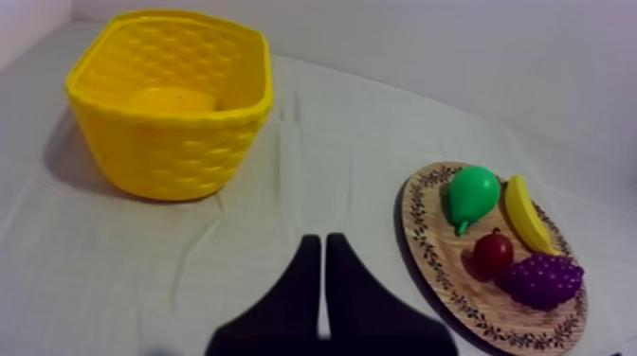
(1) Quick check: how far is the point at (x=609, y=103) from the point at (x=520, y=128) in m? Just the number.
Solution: 0.321
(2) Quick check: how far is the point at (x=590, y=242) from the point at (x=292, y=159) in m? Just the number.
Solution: 0.558
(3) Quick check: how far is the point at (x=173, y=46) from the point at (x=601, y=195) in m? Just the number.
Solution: 0.982
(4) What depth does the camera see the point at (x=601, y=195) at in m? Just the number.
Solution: 0.729
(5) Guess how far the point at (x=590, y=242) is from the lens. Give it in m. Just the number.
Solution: 0.533
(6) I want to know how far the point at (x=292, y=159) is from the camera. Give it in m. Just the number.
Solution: 0.452
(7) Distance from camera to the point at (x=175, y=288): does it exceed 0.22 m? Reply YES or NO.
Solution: YES
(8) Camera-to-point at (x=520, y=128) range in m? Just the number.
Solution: 0.806
